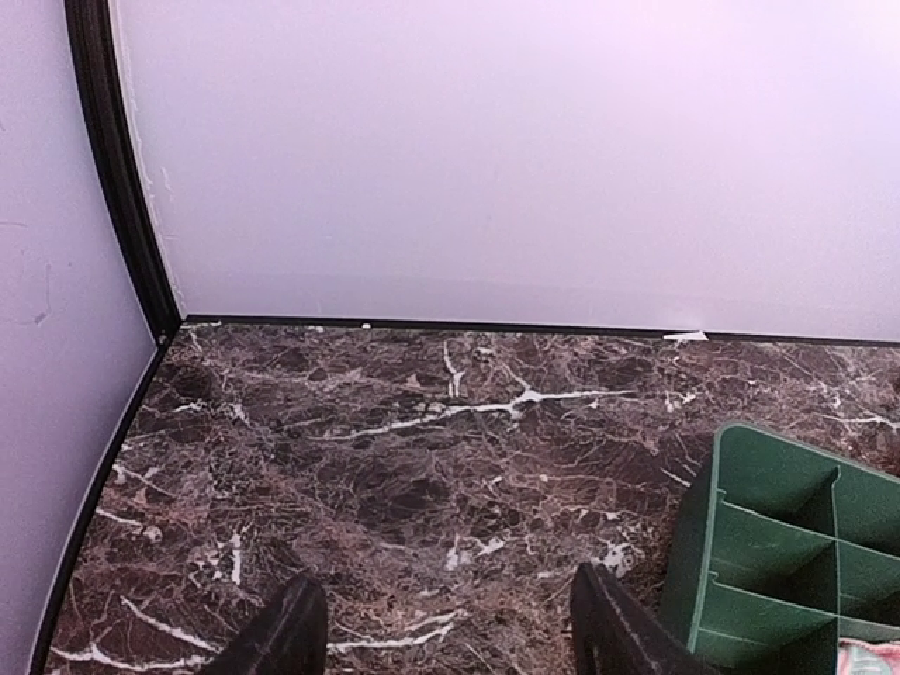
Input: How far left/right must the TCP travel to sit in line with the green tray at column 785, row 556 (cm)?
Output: Right 24.5 centimeters
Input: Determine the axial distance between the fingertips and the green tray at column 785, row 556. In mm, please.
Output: Roughly 112 millimeters
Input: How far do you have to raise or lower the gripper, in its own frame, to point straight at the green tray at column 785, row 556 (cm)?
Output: Down 16.2 centimeters
